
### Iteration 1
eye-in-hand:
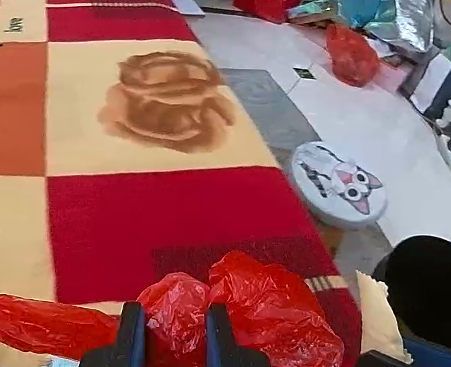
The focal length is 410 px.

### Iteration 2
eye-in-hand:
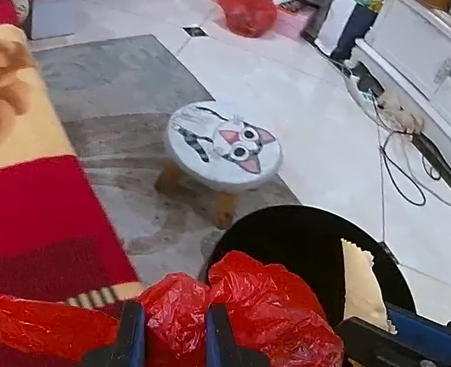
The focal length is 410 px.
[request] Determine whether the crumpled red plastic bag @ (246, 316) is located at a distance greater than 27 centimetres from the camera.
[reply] no
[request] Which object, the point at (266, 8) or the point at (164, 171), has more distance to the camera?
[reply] point at (266, 8)
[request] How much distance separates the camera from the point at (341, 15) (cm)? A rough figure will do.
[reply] 170
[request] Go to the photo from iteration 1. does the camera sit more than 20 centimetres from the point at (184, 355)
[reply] no
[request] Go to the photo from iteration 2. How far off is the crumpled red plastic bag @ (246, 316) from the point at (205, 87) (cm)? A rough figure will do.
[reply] 128
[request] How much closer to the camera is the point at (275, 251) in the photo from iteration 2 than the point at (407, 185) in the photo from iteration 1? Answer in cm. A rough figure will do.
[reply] 96
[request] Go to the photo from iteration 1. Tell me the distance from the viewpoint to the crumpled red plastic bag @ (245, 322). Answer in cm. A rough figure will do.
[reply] 12
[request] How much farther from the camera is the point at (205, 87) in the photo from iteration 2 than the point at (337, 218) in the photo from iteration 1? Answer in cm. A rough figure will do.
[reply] 45
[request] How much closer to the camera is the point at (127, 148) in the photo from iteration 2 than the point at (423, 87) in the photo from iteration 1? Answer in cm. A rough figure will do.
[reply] 76
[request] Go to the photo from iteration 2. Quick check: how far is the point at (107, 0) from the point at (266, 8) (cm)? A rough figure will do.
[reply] 69
